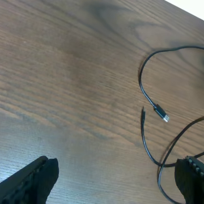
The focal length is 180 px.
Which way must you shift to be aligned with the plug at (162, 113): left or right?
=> right
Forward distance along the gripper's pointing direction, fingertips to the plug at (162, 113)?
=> 0.282 metres
